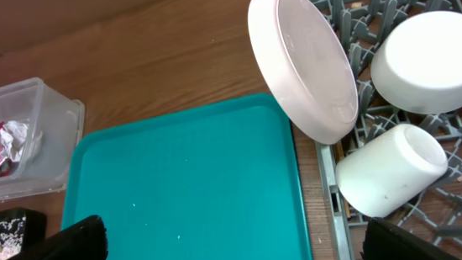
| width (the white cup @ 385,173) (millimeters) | 64 |
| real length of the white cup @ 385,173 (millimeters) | 100 |
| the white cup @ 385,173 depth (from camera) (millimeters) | 254 |
